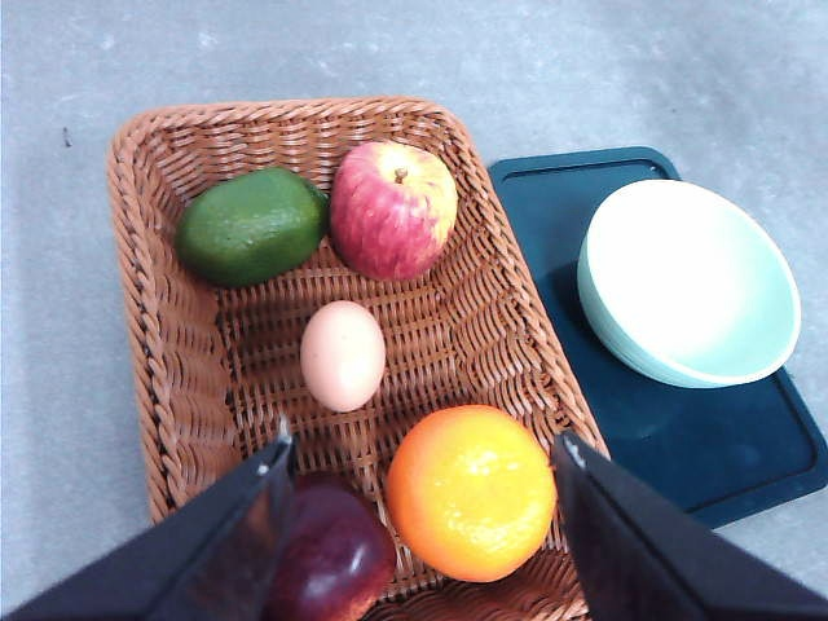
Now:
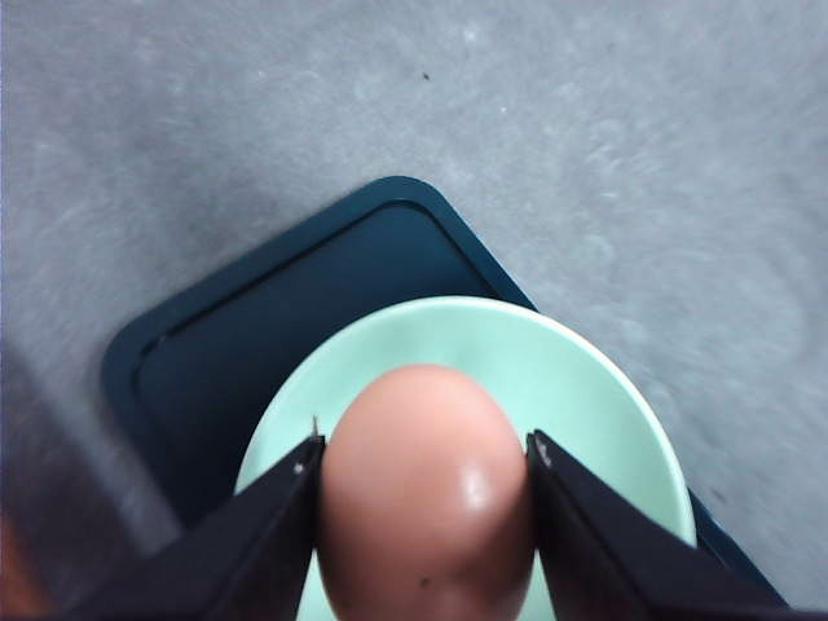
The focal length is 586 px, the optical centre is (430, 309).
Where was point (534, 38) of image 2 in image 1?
[739, 115]
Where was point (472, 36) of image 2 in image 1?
[703, 101]
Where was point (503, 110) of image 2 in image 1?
[714, 143]
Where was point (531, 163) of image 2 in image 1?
[724, 174]
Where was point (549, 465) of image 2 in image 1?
on the gripper
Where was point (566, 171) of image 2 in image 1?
[743, 186]
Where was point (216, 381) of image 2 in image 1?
[538, 205]
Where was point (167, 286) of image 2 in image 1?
[519, 154]
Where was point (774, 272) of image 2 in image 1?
out of view
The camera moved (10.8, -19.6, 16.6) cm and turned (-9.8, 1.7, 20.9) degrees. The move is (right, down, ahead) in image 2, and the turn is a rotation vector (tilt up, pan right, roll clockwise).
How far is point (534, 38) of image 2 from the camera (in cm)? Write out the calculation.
Match in image 1: (739, 115)
Lens distortion: small
With the camera's turn undone = (739, 115) rotated by (9.8, -1.7, -20.9) degrees = (630, -104)
Shift in y = -104 - 38 = -142 px
Pixels from centre = -104 - 309 = -413 px
Depth = (focal length · move down - pixels from centre · move ahead) / shift = (586 · (-19.6) - (-413) · 16.6) / (-142) = (-11485.6 - (-6855.8)) / (-142) = -4629.8 / (-142) = 32.6 cm
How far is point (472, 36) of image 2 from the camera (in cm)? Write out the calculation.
Match in image 1: (703, 101)
Lens distortion: small
With the camera's turn undone = (703, 101) rotated by (9.8, -1.7, -20.9) degrees = (589, -106)
Shift in y = -106 - 36 = -142 px
Pixels from centre = -106 - 309 = -415 px
Depth = (focal length · move down - pixels from centre · move ahead) / shift = (586 · (-19.6) - (-415) · 16.6) / (-142) = (-11485.6 - (-6889)) / (-142) = -4596.6 / (-142) = 32.4 cm
